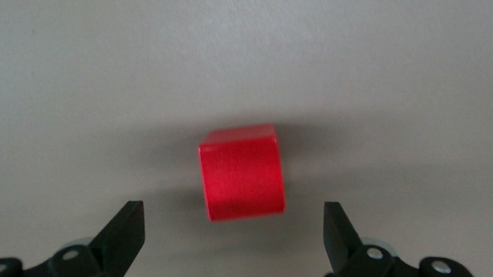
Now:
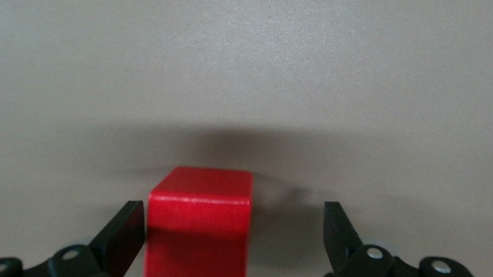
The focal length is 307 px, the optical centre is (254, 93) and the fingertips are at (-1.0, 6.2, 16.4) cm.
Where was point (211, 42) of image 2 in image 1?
[218, 25]
